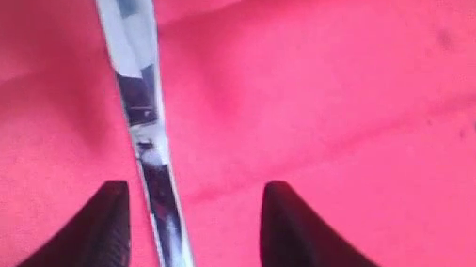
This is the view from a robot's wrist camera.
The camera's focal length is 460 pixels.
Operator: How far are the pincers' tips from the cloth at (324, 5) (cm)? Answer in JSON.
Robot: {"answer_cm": 7.7}
